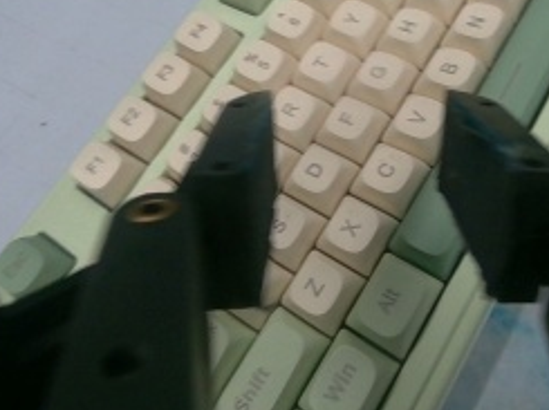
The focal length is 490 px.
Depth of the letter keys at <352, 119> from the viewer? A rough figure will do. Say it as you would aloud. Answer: Six inches
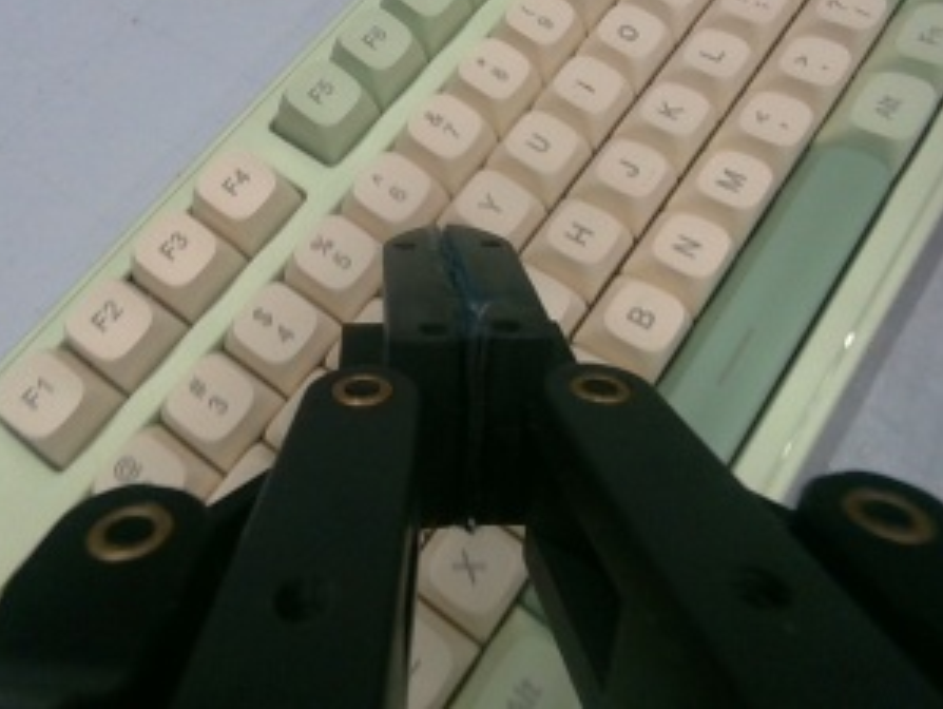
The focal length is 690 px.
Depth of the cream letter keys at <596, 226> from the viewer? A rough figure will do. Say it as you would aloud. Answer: Six inches
